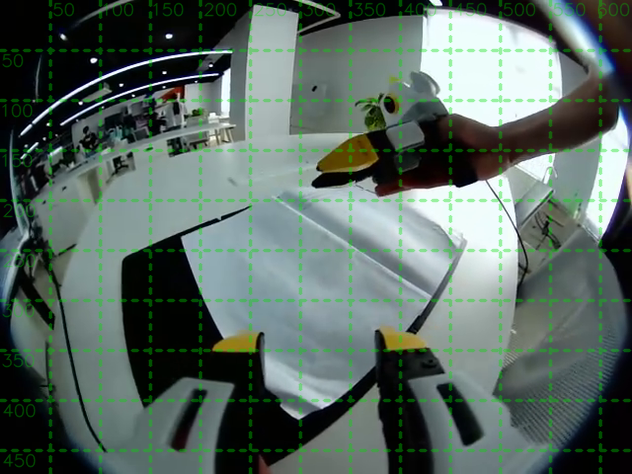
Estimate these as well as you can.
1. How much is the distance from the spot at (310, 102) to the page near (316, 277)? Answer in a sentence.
Taking depth into account, the spot at (310, 102) and the page near (316, 277) are 11.3 feet apart.
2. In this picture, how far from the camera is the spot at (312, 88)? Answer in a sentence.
The camera sees the spot at (312, 88) at a depth of 8.9 feet.
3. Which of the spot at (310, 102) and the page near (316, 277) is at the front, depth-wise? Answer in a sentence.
Weighing the spot at (310, 102) against the page near (316, 277) for camera distance, the nearer is the page near (316, 277).
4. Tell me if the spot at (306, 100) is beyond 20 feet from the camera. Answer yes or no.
No.
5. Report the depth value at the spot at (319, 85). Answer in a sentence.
Seen from the camera, the spot at (319, 85) lies at a depth of 8.6 feet.
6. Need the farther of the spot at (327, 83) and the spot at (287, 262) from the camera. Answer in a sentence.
Of the spot at (327, 83) and the spot at (287, 262), the one with the larger depth is the spot at (327, 83).
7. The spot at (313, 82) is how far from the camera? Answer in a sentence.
The distance between the lens and the spot at (313, 82) is 9.0 feet.
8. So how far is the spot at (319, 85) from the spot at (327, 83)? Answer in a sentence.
In the real scene, the spot at (319, 85) and the spot at (327, 83) are separated by 0.4 feet, point to point.
